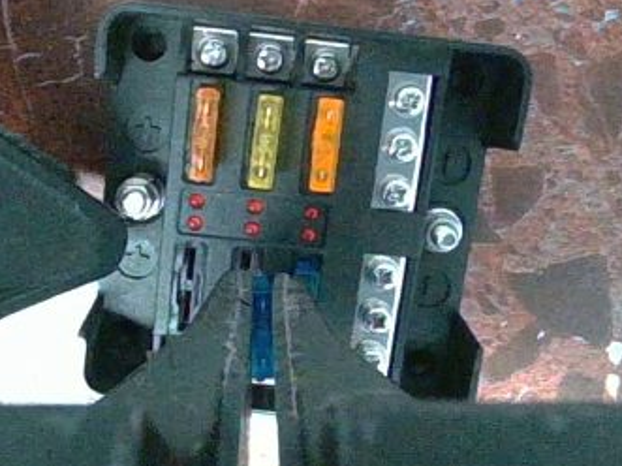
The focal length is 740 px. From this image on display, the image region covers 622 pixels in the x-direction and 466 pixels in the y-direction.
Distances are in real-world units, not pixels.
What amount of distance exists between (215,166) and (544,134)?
0.279ft

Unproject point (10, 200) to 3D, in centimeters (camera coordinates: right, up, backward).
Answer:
(-5.4, 0.6, -13.0)

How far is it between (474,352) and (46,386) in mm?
109

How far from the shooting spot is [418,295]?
0.559 ft

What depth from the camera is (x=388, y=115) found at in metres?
0.152

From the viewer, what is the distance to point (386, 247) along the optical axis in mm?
160

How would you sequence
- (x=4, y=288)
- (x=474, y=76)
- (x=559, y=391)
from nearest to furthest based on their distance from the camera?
(x=4, y=288)
(x=474, y=76)
(x=559, y=391)

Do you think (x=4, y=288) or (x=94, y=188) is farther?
(x=94, y=188)

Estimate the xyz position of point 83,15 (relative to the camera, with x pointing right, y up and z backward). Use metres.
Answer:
(-0.054, 0.051, -0.170)

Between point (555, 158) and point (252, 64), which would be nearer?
point (252, 64)

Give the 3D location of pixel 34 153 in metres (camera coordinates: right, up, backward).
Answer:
(-0.063, 0.018, -0.164)

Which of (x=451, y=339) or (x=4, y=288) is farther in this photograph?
(x=451, y=339)

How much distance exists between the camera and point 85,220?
0.467 ft

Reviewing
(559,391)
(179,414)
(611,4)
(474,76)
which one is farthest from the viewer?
(559,391)

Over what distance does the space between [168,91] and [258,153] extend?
0.023 meters

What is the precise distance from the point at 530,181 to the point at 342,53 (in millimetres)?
67

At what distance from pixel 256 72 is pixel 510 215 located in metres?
0.078

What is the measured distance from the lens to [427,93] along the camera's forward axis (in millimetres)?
152

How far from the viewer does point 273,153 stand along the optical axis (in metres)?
0.150

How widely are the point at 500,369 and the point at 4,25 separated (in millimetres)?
152

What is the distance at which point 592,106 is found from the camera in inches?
7.27

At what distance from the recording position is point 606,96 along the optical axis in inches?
7.26

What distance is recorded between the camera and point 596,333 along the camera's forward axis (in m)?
0.199
